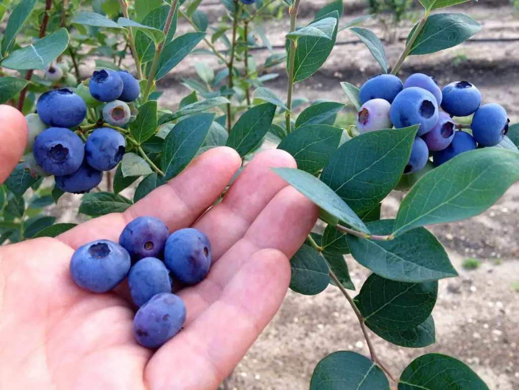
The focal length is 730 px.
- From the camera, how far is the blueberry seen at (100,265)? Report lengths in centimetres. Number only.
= 27.7
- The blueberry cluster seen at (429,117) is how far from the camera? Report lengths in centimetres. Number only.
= 24.1
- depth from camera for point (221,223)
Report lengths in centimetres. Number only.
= 30.5
